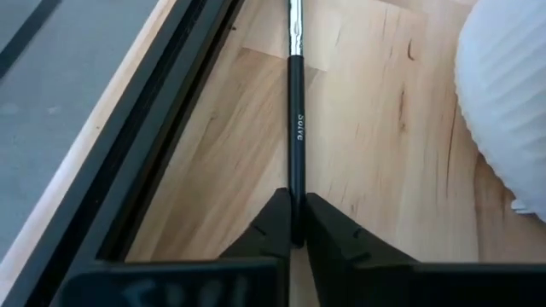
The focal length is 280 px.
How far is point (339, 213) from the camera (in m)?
0.08
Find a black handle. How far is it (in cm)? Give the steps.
Pixel: (296, 79)
Edges: (296, 55), (296, 246)
Size in pixels = 246 − 55 = 191 px
True size ≈ 7.1 cm
Depth = focal length × true size ÷ size in pixels = 280 × 7.1 ÷ 191 = 10.4 cm
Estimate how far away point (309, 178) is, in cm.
9.9
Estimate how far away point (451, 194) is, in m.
0.10
